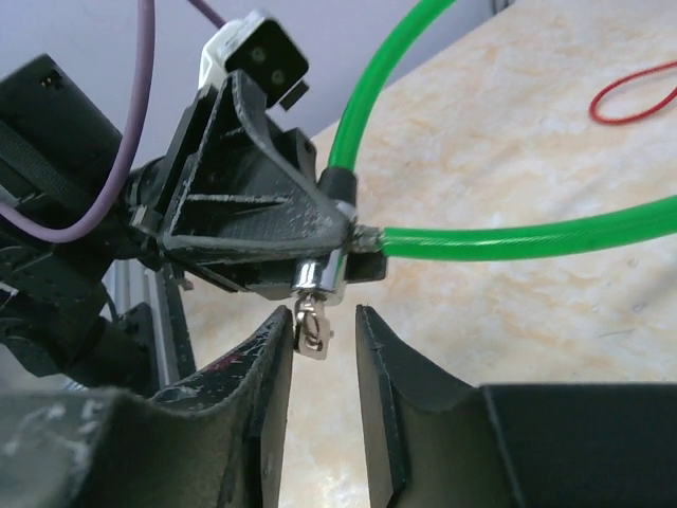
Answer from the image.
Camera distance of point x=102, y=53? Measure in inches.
21.5 in
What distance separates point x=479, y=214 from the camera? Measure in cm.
38.9 cm
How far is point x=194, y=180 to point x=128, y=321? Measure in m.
0.380 m
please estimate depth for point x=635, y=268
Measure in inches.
11.4 in
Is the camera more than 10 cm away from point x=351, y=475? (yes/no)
yes
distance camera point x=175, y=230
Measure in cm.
17.6 cm
